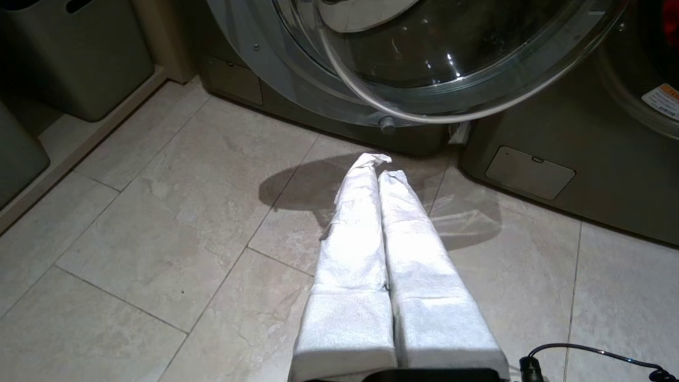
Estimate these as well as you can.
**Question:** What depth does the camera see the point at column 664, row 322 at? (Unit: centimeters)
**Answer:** I'd estimate 79.5 centimeters.

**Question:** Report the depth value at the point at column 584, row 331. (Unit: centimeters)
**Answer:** 78.1 centimeters from the camera.

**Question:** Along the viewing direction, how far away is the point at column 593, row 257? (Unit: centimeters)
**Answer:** It's about 87.6 centimeters away.

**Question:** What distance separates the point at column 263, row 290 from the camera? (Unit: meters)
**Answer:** It's about 0.824 meters away.

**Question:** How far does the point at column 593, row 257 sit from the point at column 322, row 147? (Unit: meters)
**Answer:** I'd say 0.694 meters.

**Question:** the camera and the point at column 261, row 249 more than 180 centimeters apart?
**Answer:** no

